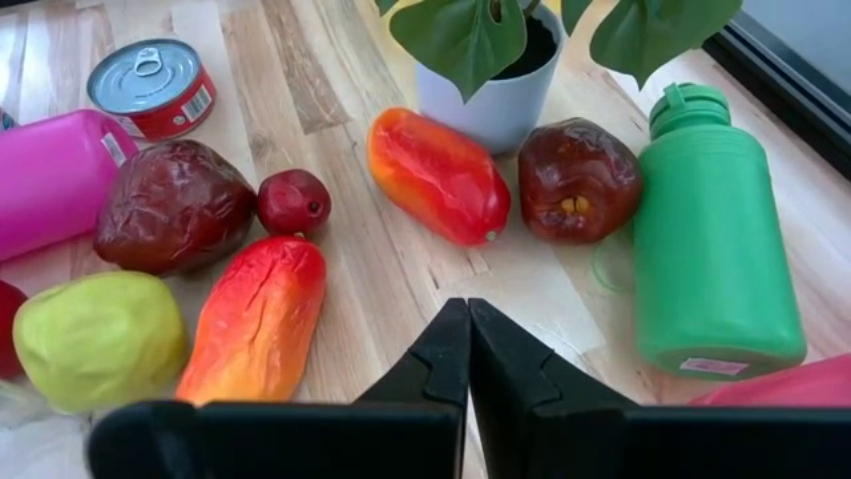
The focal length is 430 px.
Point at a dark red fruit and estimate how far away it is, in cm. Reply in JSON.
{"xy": [294, 198], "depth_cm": 26.5}
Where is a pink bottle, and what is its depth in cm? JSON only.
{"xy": [63, 153], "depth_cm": 26.1}
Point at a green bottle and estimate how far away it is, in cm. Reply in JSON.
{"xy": [720, 331], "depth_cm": 20.3}
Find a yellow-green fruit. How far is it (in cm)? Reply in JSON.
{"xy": [99, 331], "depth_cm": 20.1}
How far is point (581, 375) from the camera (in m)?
0.07
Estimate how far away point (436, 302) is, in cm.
27.5
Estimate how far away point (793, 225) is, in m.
0.30
